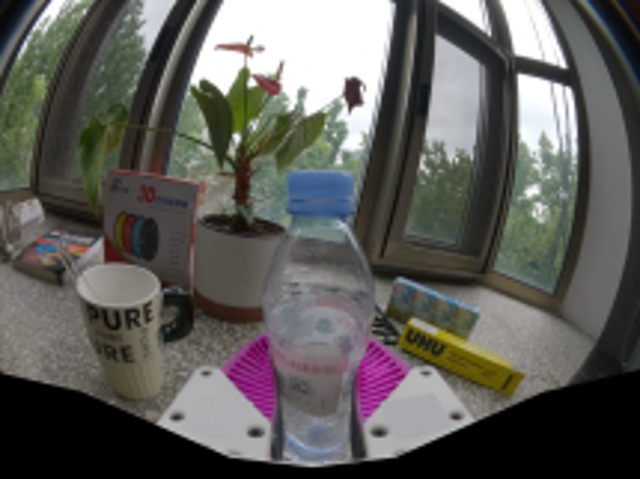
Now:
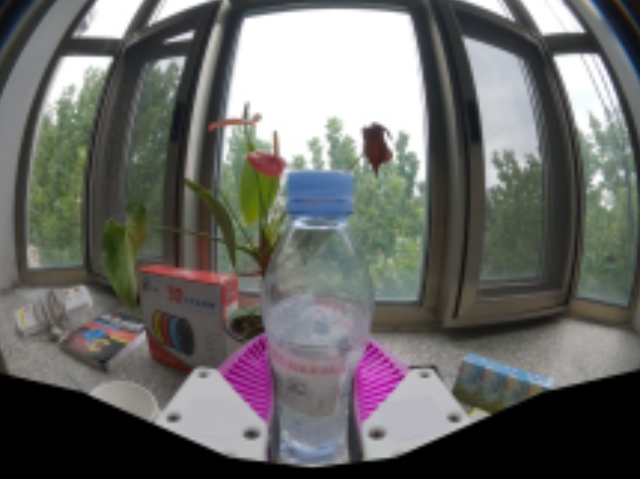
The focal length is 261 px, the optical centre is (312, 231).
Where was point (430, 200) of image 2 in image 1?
[370, 159]
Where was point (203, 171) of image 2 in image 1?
[171, 93]
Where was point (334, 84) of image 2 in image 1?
[310, 42]
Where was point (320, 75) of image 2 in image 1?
[299, 32]
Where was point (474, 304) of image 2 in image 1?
[398, 249]
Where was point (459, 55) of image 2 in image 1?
[428, 48]
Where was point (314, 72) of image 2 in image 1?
[294, 28]
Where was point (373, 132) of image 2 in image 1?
[352, 83]
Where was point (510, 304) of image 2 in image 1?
[429, 258]
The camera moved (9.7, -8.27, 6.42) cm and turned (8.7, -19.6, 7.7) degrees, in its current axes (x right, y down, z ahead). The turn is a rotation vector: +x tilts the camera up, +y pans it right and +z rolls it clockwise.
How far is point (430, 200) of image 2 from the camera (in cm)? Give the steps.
Same point in image 1: (370, 159)
Lens distortion: too large to triangulate
Depth ~ 66.9 cm
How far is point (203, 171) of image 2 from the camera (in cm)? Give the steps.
Same point in image 1: (171, 93)
Lens distortion: too large to triangulate
Depth ~ 72.4 cm
